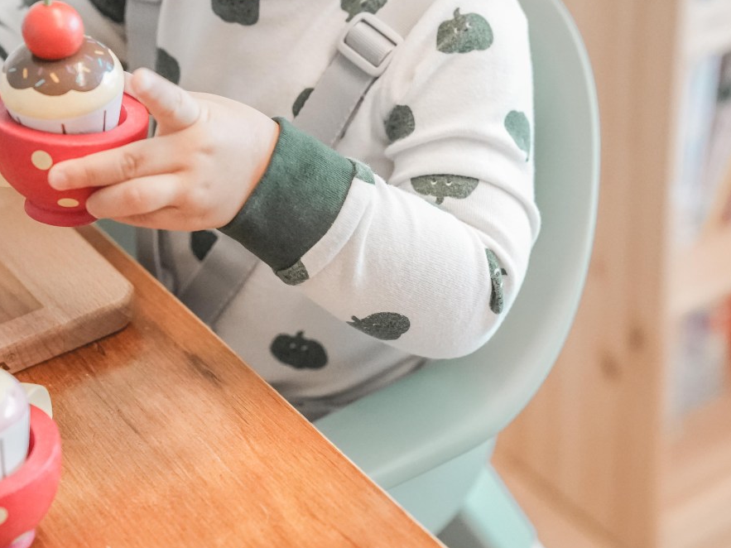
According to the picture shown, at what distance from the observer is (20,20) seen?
0.85 meters

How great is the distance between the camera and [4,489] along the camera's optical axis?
1.32 ft

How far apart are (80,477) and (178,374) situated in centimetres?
8

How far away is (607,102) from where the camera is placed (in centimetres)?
118

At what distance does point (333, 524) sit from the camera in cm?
44

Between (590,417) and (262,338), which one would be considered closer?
(262,338)

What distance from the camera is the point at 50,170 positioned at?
0.46 m

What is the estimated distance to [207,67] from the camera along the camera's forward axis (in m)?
0.80

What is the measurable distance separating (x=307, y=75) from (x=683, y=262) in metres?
0.74

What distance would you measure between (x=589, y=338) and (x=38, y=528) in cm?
102

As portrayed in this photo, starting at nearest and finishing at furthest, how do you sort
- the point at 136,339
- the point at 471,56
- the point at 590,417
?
the point at 136,339, the point at 471,56, the point at 590,417

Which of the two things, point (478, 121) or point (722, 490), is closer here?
point (478, 121)

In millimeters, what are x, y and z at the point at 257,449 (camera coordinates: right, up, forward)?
(-50, -80, 481)

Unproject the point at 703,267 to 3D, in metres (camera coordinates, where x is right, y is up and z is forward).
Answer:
(0.43, 0.01, 1.33)

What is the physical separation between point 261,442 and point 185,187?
13 cm

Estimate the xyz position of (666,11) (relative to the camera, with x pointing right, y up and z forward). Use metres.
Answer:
(0.31, 0.27, 1.06)

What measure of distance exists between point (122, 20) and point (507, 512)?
534mm

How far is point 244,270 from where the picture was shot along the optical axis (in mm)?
778

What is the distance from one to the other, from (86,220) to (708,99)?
934 mm

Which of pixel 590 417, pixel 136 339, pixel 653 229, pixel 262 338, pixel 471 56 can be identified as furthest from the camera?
pixel 590 417

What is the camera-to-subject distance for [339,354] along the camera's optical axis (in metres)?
0.79

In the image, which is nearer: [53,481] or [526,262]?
[53,481]

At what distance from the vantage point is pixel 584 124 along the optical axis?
0.73m
